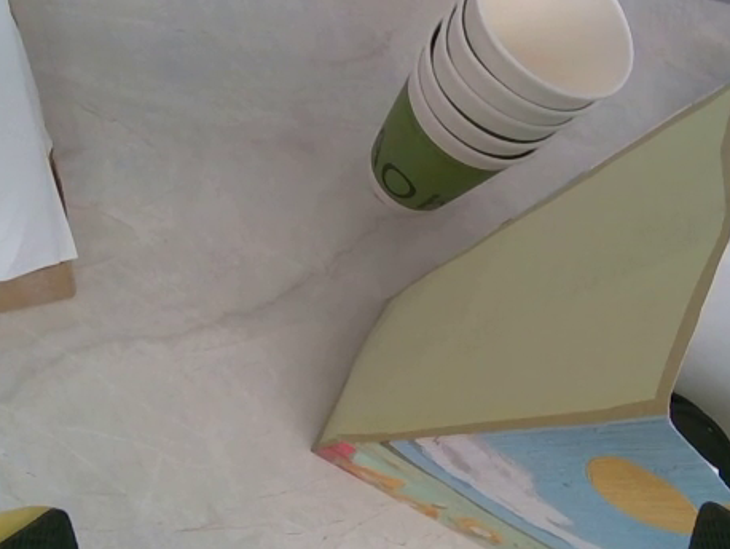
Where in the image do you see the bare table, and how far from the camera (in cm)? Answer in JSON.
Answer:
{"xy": [164, 396], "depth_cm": 34.5}

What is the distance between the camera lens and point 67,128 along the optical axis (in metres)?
0.372

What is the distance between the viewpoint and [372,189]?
0.433 metres

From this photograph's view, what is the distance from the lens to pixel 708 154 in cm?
16.8

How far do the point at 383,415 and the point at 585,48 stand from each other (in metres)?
0.211

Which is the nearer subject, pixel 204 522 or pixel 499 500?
pixel 499 500

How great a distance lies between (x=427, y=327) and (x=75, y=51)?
27.7cm

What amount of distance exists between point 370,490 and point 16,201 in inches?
9.59

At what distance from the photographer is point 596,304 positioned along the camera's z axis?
0.578 feet

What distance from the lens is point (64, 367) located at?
0.332 m

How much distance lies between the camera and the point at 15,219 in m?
0.288

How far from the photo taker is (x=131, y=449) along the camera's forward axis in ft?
1.087

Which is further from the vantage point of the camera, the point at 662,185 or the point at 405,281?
the point at 405,281

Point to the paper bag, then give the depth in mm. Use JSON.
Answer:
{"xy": [563, 316], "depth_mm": 189}

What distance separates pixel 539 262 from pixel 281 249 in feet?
0.677

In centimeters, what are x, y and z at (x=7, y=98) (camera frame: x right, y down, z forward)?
(-17.1, -8.4, 30.3)

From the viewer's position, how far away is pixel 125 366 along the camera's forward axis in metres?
0.343

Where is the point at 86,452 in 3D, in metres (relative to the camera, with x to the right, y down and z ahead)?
(-0.145, 0.093, 0.323)

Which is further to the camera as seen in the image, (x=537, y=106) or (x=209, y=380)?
(x=209, y=380)
